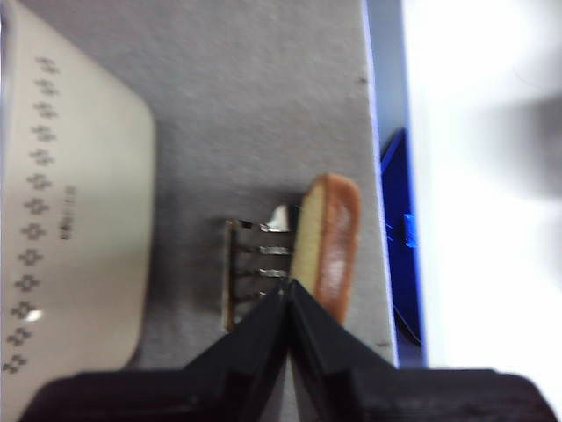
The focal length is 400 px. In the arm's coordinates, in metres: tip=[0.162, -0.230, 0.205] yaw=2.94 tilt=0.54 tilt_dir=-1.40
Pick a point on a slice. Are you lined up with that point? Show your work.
Slice: pixel (322, 263)
Going straight down, the gripper lands at: (316, 284)
Gap right in the image ≈ 0.003 m
Gap up in the image ≈ 0.011 m
Image right, in the arm's axes = (cos(yaw), sin(yaw)) = (cos(2.94), sin(2.94)) = (-0.980, 0.200)
Image up, in the arm's axes = (-sin(yaw), cos(yaw)) = (-0.200, -0.980)
Move = gap right · image right + gap up · image up = 0.003 · (-0.980, 0.200) + 0.011 · (-0.200, -0.980) = (-0.005, -0.010) m
Target = tip + move = (0.162, -0.230) + (-0.005, -0.010) = (0.157, -0.240) m
Distance to move = √((-0.005)² + (-0.010)²) = 0.011 m
Lined up (within 0.02 m)? 0.011 < 0.02, so yes
